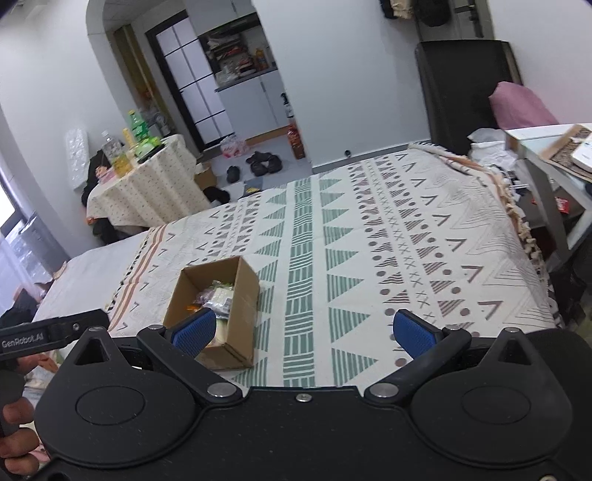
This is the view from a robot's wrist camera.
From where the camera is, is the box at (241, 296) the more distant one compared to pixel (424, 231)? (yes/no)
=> no
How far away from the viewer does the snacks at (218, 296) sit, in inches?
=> 18.9 in
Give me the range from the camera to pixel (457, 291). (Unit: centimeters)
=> 40.7 cm
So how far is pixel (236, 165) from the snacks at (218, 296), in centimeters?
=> 224.8 cm
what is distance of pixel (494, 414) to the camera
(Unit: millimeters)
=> 39 mm
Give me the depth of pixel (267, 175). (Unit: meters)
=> 2.121 m
